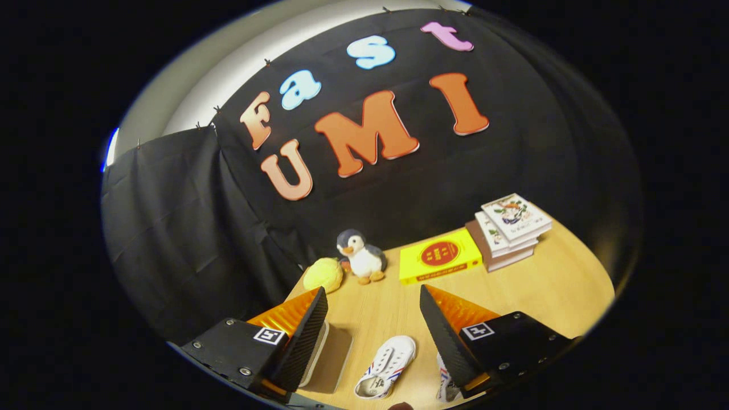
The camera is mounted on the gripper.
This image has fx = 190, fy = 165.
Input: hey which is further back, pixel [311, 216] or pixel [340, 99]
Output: Pixel [311, 216]
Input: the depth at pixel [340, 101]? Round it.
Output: 25 inches
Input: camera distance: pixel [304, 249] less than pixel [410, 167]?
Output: No
